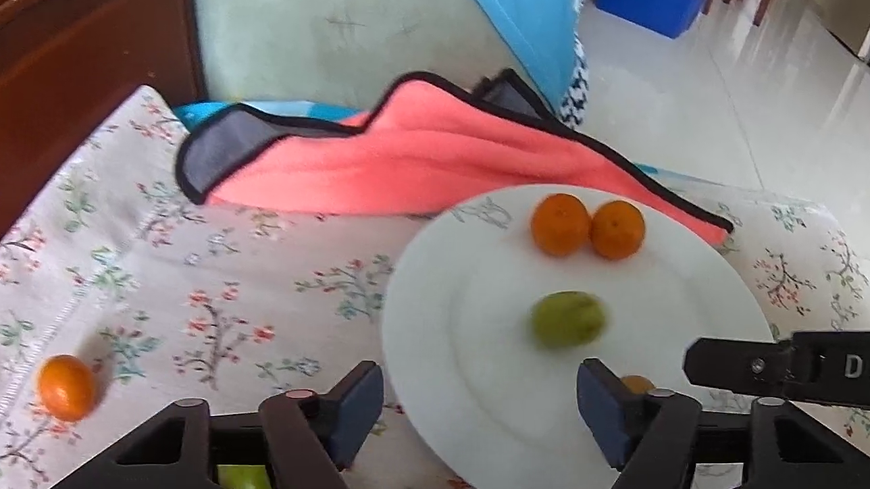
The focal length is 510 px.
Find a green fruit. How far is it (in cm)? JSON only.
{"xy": [567, 320], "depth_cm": 22.9}
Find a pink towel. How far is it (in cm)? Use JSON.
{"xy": [414, 175], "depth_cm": 29.4}
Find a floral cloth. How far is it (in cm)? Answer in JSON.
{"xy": [211, 296], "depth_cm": 23.5}
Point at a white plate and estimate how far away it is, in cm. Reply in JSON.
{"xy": [414, 323], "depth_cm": 22.9}
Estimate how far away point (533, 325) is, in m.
0.243
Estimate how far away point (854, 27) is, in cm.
218.3
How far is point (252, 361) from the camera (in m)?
0.214
